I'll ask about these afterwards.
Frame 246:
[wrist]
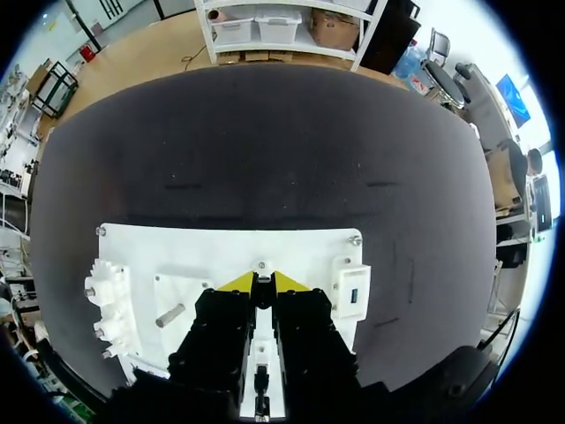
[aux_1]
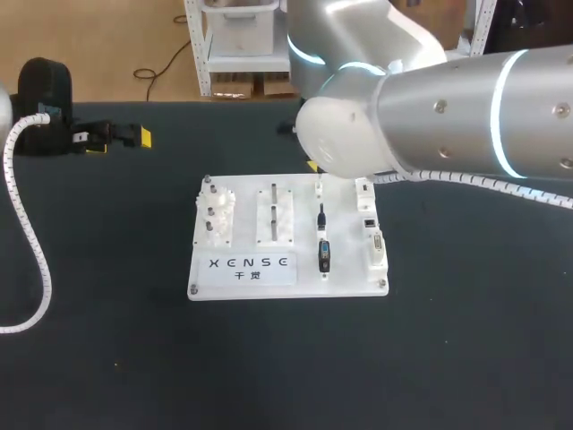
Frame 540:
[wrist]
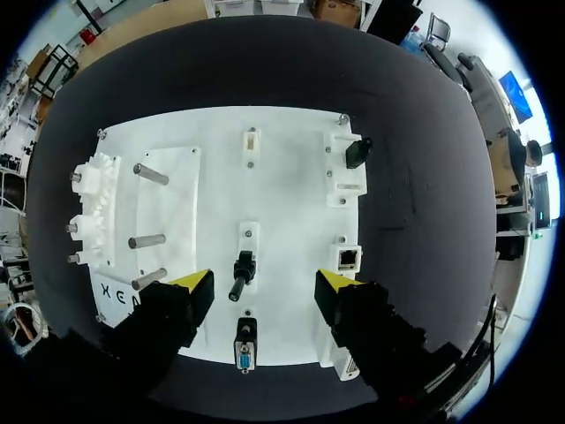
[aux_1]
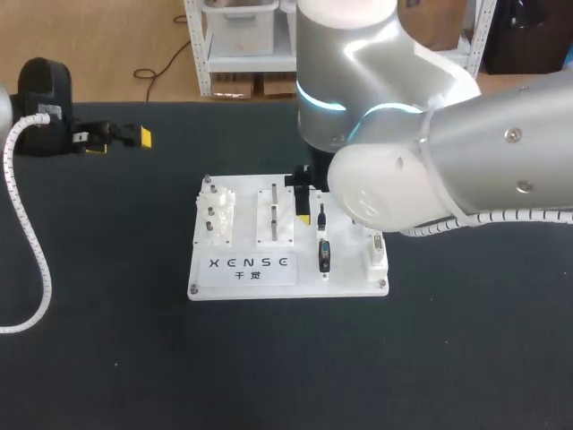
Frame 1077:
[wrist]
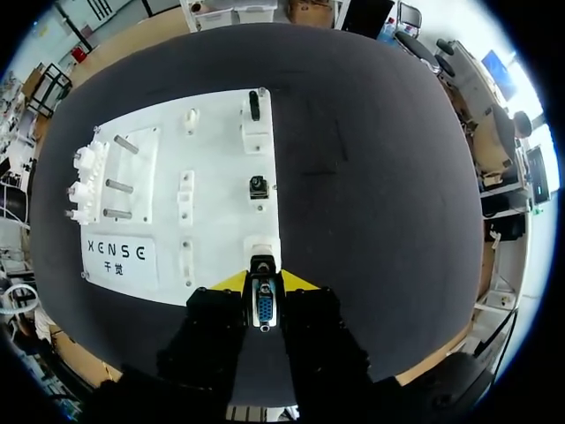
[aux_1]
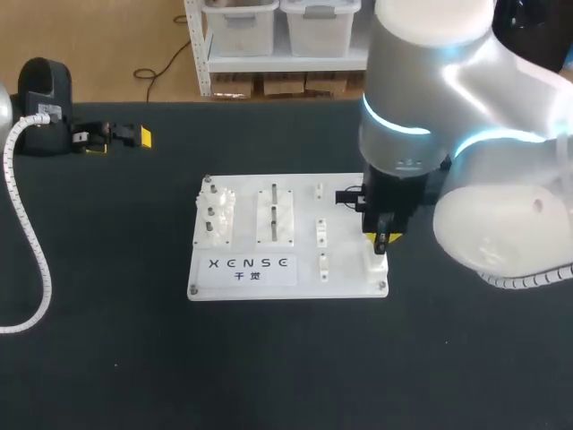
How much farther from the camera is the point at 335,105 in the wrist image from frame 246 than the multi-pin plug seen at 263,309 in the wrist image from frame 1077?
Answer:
9.7 centimetres
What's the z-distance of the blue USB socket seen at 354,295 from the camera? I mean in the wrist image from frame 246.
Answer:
13.2 centimetres
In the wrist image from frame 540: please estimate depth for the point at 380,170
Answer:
16.6 centimetres
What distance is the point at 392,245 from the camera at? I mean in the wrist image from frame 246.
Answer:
16.8 centimetres
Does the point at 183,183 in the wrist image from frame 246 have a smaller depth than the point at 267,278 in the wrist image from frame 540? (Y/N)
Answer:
N
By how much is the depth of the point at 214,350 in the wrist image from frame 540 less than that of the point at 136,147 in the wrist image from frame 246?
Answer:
4.1 centimetres
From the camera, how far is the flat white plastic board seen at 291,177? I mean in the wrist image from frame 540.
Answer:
15.3 centimetres
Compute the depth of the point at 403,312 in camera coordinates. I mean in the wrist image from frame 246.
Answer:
15.5 centimetres
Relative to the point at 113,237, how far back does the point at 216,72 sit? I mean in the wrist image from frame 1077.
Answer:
4.4 centimetres
